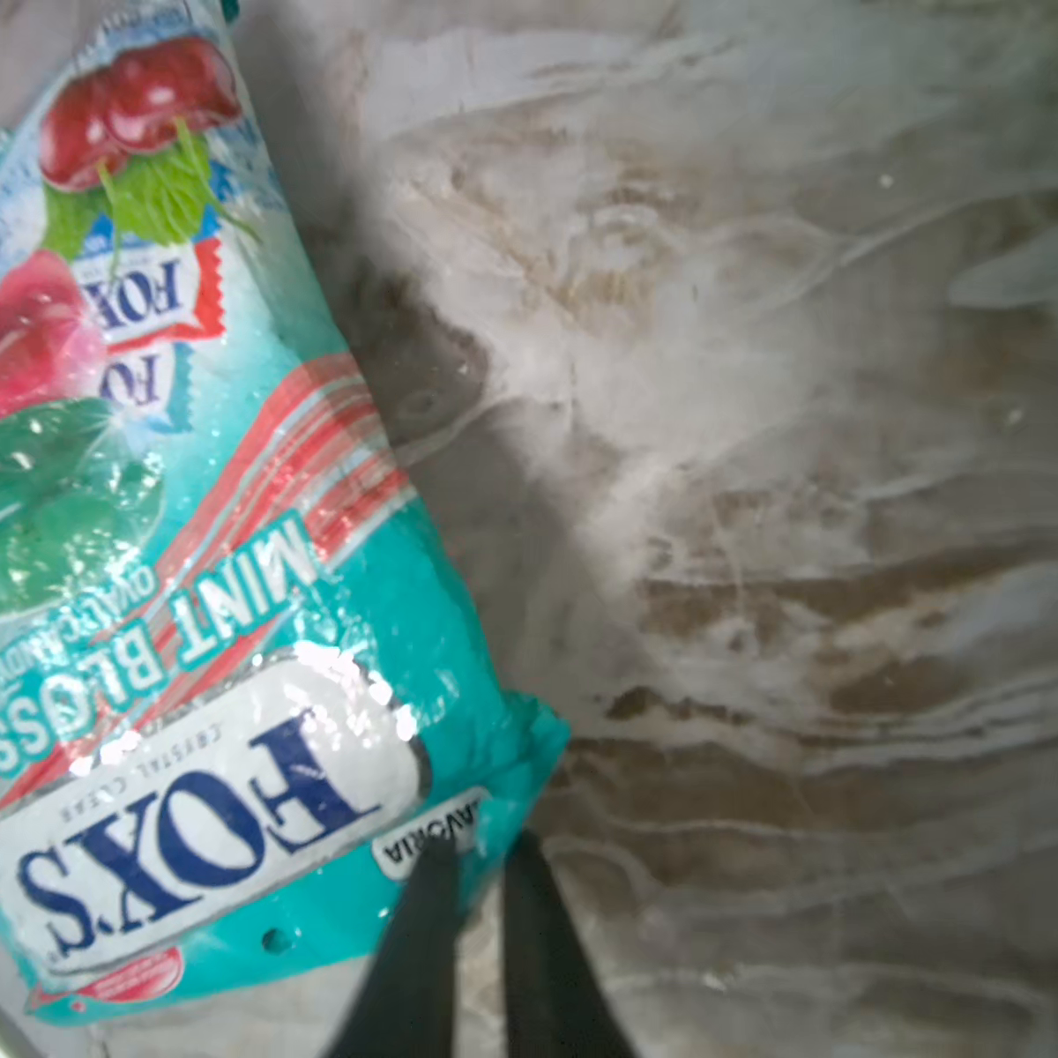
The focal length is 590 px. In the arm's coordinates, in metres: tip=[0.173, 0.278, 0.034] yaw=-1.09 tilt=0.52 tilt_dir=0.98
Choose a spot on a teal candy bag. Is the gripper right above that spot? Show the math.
Teal candy bag: at (208, 703)
Where the gripper would land: (485, 865)
Error right in the image ≈ -0.038 m
Error up in the image ≈ 0.025 m
Image right, in the arm's axes = (cos(yaw), sin(yaw)) = (cos(-1.09), sin(-1.09)) = (0.462, -0.887)
Image up, in the arm's axes = (-sin(yaw), cos(yaw)) = (0.887, 0.462)
Move = error right × image right + error up × image up = -0.038 × (0.462, -0.887) + 0.025 × (0.887, 0.462) = (0.005, 0.045) m
New position = tip + move = (0.173, 0.278) + (0.005, 0.045) = (0.178, 0.323) m
Distance to move = √(0.005² + 0.045²) = 0.045 m
Lined up (within 0.02 m)? 0.045 ≥ 0.02, so no
